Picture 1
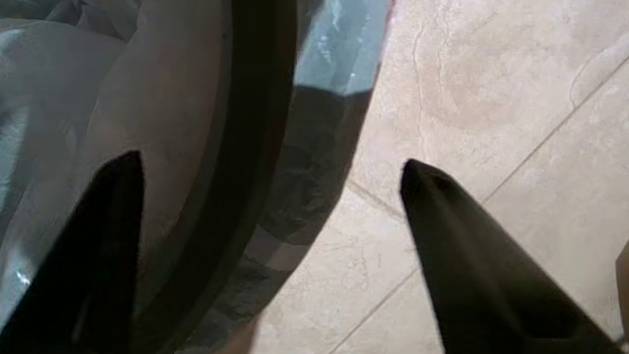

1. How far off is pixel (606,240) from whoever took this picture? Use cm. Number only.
58.6
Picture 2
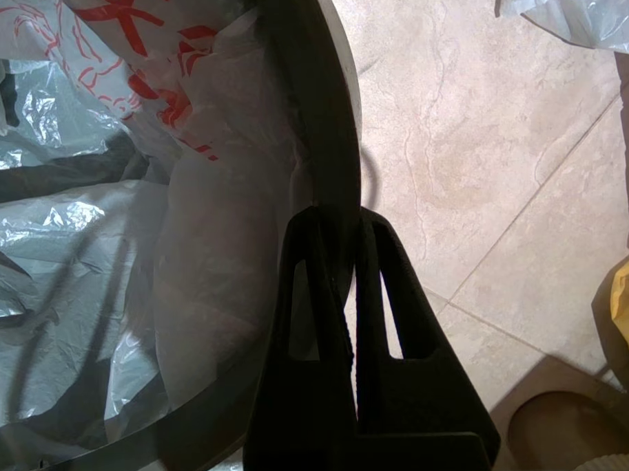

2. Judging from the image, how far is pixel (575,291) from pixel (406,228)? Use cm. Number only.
24.5
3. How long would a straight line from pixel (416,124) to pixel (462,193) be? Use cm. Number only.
9.3
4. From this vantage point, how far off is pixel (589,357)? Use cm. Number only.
59.8
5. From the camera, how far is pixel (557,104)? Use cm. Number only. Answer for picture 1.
49.5
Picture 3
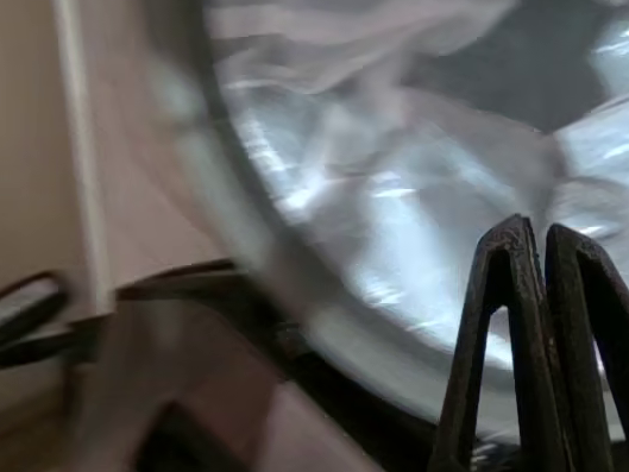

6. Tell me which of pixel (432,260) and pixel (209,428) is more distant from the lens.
pixel (209,428)
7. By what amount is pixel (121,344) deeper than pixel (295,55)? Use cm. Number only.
26.7
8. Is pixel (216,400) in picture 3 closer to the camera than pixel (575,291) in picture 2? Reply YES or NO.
YES
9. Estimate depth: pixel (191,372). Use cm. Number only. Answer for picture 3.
46.9
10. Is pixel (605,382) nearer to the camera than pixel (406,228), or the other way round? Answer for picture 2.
pixel (406,228)
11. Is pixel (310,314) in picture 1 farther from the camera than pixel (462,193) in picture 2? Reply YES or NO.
YES
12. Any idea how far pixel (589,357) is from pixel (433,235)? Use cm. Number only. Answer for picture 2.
31.5
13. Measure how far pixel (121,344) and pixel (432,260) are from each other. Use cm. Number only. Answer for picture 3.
32.5
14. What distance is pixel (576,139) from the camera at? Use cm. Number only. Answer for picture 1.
51.8
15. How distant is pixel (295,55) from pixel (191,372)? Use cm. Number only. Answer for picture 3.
25.7
